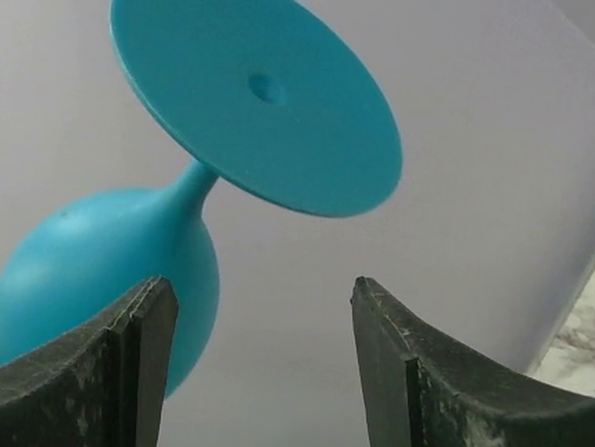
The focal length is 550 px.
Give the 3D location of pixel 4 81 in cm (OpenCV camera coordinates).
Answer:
(-29.8, -14.5, 54.0)

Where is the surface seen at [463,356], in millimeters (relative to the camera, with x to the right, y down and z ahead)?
(28, 22, 91)

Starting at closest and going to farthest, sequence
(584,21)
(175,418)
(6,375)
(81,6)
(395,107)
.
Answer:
(6,375) < (81,6) < (175,418) < (395,107) < (584,21)

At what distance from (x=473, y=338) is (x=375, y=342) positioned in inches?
25.21

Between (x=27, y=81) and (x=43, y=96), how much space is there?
22 millimetres

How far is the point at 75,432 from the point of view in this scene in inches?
3.11

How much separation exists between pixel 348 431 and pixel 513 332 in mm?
254

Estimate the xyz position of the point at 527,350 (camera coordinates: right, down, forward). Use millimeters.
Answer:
(301, 166, 717)

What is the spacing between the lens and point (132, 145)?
1.891ft

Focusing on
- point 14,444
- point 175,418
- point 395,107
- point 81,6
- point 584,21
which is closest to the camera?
point 14,444

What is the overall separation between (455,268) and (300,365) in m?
0.23

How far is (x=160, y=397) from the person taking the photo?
13.0cm

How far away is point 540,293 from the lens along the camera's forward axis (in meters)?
0.73

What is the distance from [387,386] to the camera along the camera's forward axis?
0.10 m

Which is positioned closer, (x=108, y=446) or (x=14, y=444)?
(x=14, y=444)

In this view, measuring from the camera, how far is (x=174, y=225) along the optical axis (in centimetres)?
17.8

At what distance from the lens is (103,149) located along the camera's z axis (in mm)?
569

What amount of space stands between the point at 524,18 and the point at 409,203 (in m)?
0.29

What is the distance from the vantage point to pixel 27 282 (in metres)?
0.18

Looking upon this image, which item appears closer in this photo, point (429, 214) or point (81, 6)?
point (81, 6)

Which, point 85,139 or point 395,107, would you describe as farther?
point 395,107

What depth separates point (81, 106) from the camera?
0.56 meters

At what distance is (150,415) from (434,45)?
0.64 metres
